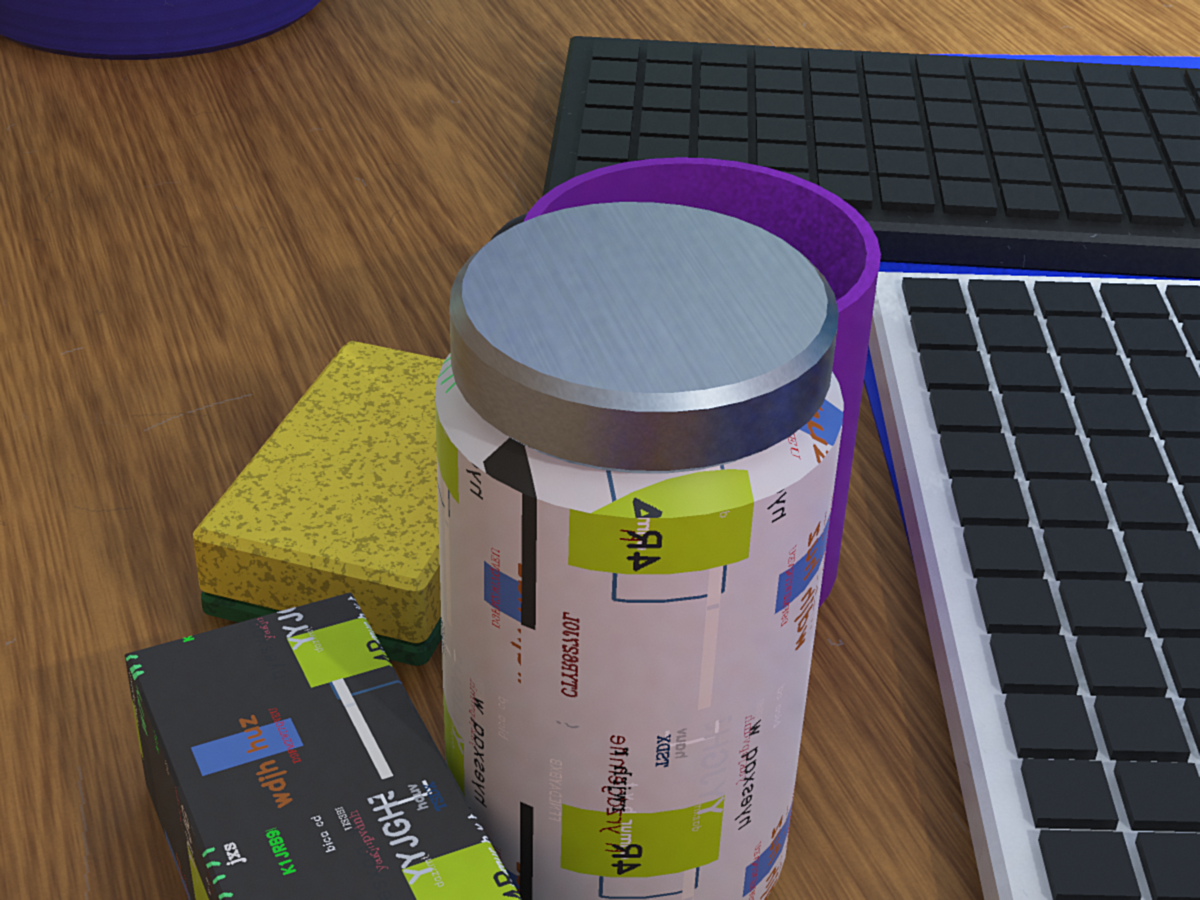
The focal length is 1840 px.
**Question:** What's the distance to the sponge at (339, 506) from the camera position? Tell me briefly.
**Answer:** Around 0.422 m.

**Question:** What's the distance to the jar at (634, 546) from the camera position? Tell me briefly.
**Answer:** Around 0.285 m.

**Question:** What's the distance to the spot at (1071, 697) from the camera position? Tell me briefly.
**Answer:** Around 0.388 m.

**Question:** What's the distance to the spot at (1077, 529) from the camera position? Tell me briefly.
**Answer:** Around 0.434 m.

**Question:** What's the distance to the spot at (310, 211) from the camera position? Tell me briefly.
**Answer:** Around 0.584 m.

